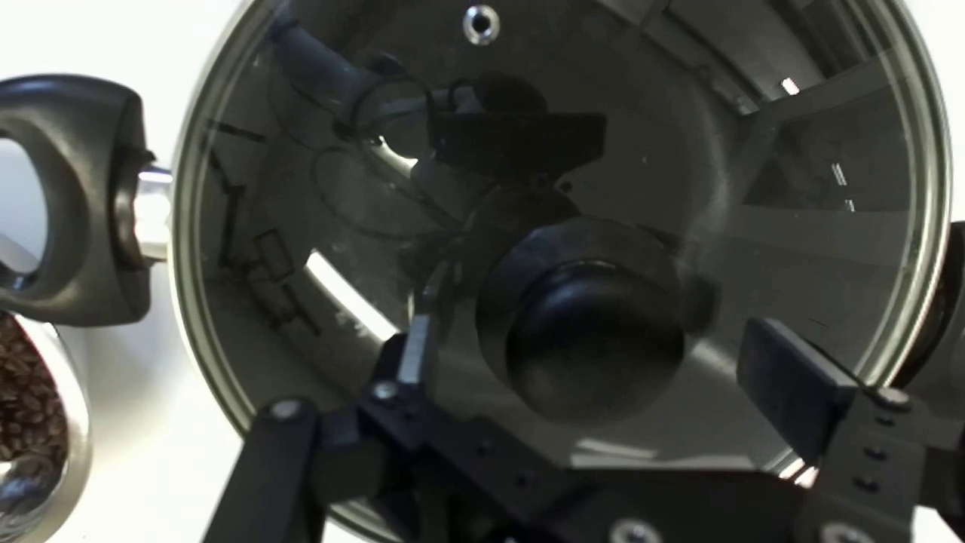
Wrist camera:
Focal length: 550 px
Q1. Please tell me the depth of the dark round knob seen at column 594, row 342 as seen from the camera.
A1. Estimated at 13.4 centimeters.

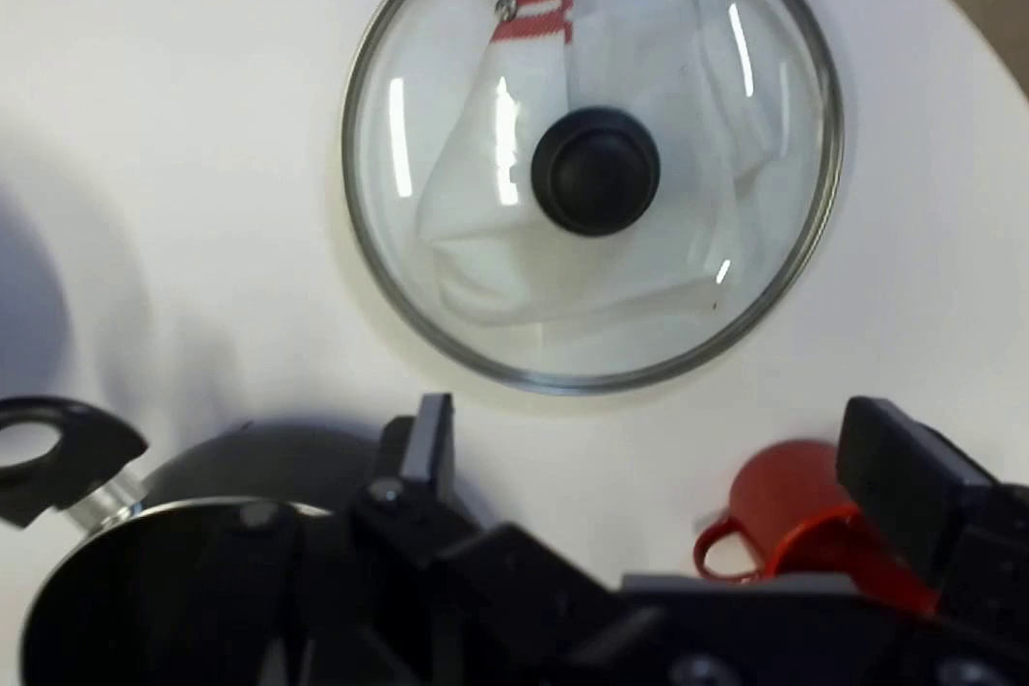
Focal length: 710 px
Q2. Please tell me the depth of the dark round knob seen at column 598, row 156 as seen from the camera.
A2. Estimated at 33.4 centimeters.

